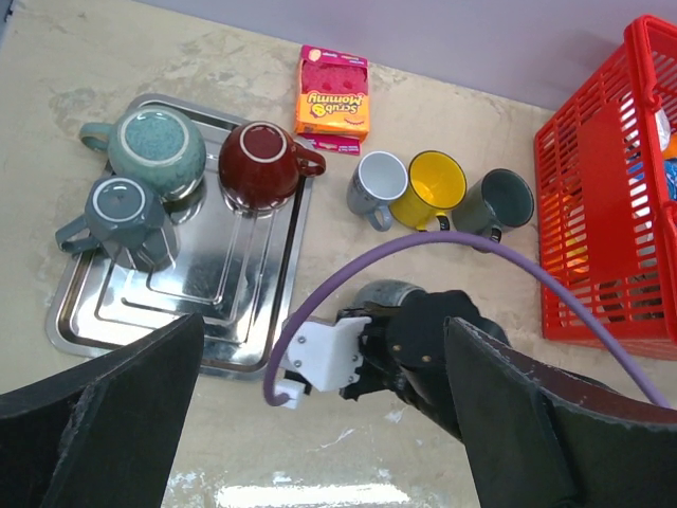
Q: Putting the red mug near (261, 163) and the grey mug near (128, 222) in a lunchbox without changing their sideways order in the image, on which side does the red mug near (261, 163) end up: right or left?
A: right
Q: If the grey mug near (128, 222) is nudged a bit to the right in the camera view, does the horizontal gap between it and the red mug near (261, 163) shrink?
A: yes
